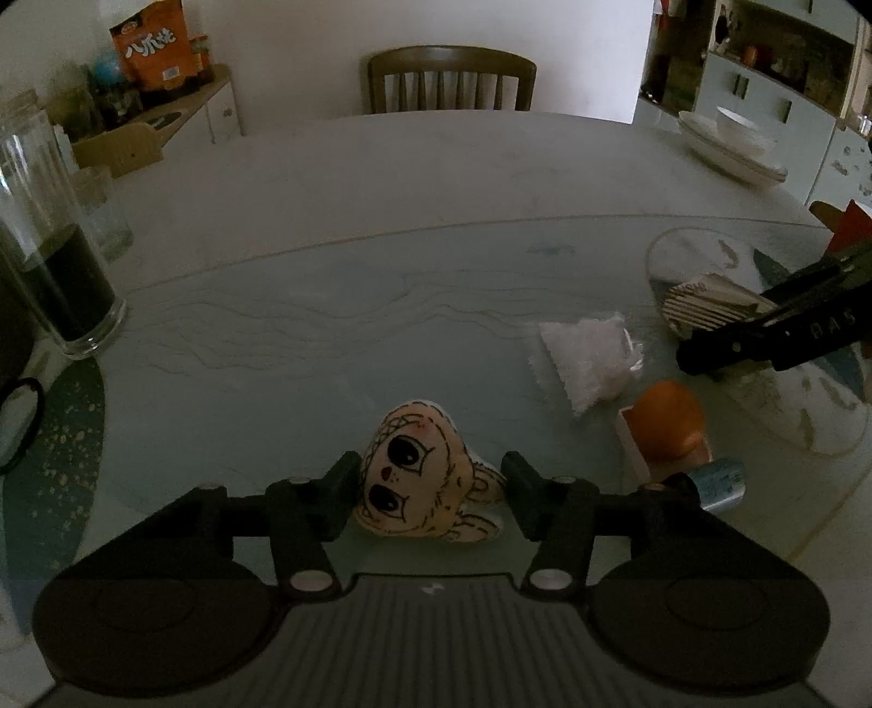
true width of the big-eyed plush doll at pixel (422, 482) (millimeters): 47
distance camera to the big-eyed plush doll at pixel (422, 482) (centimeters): 13
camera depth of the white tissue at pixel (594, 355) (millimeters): 188
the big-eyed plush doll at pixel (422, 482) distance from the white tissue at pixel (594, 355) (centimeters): 11
